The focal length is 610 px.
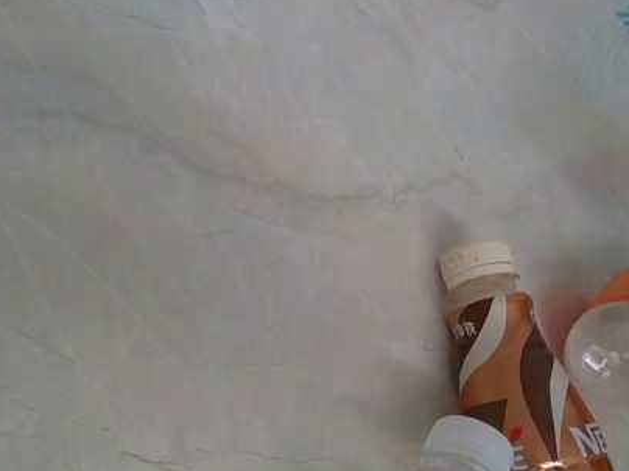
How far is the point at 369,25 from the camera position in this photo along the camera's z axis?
321mm

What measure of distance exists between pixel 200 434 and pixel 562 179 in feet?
1.034

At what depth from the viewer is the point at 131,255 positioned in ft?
0.652

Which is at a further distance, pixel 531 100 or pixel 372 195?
pixel 531 100

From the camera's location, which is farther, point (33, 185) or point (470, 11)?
point (470, 11)

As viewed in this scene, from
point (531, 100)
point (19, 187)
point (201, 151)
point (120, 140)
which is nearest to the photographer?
point (19, 187)

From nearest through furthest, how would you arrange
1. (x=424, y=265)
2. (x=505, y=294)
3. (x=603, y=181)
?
(x=505, y=294) < (x=424, y=265) < (x=603, y=181)

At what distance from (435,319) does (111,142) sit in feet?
0.562

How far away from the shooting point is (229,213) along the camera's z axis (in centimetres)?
23.1

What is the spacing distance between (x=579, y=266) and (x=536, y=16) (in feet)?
0.583

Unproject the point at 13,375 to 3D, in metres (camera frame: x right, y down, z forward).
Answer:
(-0.086, 0.040, 0.164)

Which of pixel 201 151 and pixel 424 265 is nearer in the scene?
pixel 201 151

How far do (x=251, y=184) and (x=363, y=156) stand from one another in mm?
70

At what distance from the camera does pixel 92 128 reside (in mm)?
202

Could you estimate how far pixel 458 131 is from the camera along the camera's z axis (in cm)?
35.0

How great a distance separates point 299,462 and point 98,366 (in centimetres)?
8.6

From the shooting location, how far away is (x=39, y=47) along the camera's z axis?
196mm

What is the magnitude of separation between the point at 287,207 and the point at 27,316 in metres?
0.114

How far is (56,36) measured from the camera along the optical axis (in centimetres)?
20.1

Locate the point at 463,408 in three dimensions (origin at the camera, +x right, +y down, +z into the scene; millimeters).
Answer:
(66, 77, 273)

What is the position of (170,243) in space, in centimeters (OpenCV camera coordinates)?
(-5.0, 0.3, 21.0)

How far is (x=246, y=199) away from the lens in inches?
9.37

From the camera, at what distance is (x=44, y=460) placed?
6.41 inches
